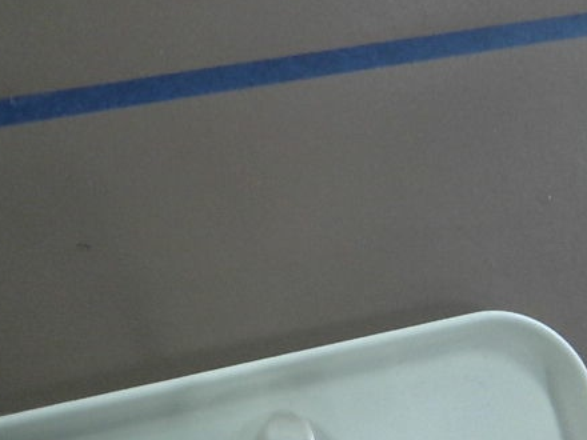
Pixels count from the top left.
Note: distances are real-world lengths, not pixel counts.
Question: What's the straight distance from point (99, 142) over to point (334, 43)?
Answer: 9.1 cm

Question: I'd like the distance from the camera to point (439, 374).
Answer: 20.5 cm

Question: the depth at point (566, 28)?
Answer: 24.4 cm

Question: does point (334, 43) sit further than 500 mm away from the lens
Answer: No

